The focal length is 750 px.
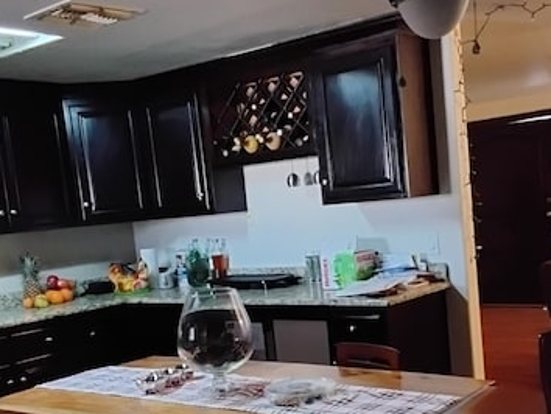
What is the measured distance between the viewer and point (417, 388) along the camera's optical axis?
85.8 inches

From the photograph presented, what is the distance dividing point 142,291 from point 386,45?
232cm

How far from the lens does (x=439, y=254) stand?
409 cm

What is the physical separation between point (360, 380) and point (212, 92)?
9.19ft

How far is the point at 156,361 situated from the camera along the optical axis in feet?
9.69

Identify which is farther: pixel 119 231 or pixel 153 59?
pixel 119 231

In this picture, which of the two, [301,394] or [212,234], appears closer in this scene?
[301,394]

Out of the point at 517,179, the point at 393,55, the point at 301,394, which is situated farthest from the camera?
the point at 517,179

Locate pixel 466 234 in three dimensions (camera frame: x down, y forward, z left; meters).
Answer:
(0.15, 4.00, -1.03)

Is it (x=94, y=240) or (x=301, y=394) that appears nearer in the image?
(x=301, y=394)

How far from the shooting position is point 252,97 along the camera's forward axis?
461 cm

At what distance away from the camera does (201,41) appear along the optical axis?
13.7ft

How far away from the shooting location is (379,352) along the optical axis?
272cm

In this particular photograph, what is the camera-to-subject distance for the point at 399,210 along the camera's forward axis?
4.24m

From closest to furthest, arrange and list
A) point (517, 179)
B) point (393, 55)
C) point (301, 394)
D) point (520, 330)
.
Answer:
point (301, 394) < point (393, 55) < point (520, 330) < point (517, 179)

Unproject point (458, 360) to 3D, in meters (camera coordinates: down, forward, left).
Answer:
(0.84, 4.03, -1.01)

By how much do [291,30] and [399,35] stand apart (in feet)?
1.91

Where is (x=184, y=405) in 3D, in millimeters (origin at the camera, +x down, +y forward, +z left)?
(590, 2210, 271)

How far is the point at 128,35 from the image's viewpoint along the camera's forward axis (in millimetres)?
3866

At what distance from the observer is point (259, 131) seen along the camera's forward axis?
180 inches

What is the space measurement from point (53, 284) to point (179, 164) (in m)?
1.12

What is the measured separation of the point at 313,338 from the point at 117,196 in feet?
6.32

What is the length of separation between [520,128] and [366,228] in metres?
4.34
